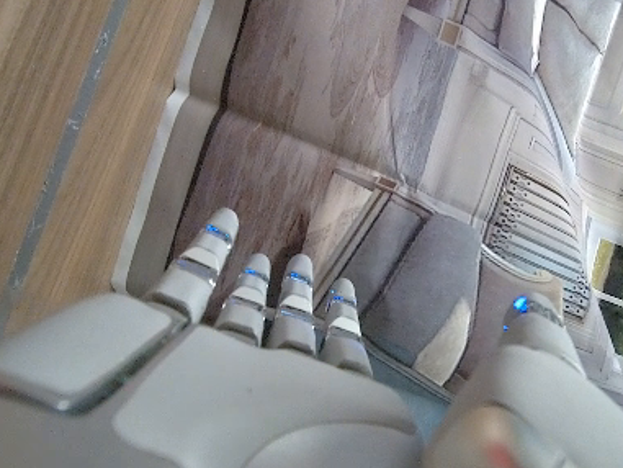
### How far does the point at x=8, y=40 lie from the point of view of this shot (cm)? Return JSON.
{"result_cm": 21.6}

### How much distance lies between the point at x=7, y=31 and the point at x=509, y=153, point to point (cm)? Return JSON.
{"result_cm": 46.4}

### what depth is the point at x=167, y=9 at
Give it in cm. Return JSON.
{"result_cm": 37.5}

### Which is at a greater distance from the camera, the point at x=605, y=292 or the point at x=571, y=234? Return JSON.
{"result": "point at x=605, y=292"}

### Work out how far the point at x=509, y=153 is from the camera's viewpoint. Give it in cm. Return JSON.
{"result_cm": 43.9}

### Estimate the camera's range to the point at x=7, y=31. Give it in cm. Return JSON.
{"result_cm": 21.4}

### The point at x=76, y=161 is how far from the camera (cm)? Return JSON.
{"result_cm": 30.7}

